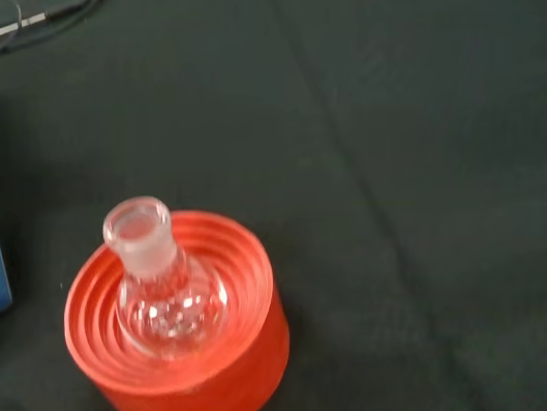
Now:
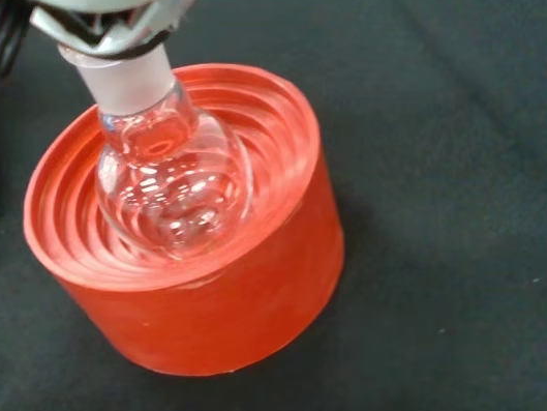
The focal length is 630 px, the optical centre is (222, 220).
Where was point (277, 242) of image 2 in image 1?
[242, 360]
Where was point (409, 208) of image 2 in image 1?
[337, 317]
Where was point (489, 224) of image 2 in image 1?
[390, 334]
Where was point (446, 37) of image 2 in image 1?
[372, 174]
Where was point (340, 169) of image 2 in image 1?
[290, 280]
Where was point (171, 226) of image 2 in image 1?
[168, 335]
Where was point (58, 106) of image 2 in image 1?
[71, 203]
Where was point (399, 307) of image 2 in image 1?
[325, 395]
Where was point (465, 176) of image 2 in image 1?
[377, 294]
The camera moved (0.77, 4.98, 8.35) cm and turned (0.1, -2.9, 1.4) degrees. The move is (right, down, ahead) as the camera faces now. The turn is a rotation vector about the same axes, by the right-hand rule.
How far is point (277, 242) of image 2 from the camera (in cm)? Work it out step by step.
In image 1: (242, 360)
Lens distortion: small
Corrected for the turn = (242, 360) rotated by (-0.1, 2.9, -1.4) degrees = (277, 361)
Disparity in y = 361 - 242 = 119 px
Pixels from centre = 361 - 220 = 141 px
Depth = (focal length × move down - pixels from centre × move ahead) / disparity = (630 × 4.98 - 141 × 8.35) / 119 = (3137.4 - 1177.35) / 119 = 1960.05 / 119 = 16.5 cm
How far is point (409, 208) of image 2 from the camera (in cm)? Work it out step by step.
In image 1: (337, 317)
Lens distortion: small
Corrected for the turn = (337, 317) rotated by (-0.1, 2.9, -1.4) degrees = (373, 316)
Disparity in y = 316 - 208 = 108 px
Pixels from centre = 316 - 220 = 96 px
Depth = (focal length × move down - pixels from centre × move ahead) / disparity = (630 × 4.98 - 96 × 8.35) / 108 = (3137.4 - 801.6) / 108 = 2335.8 / 108 = 21.6 cm
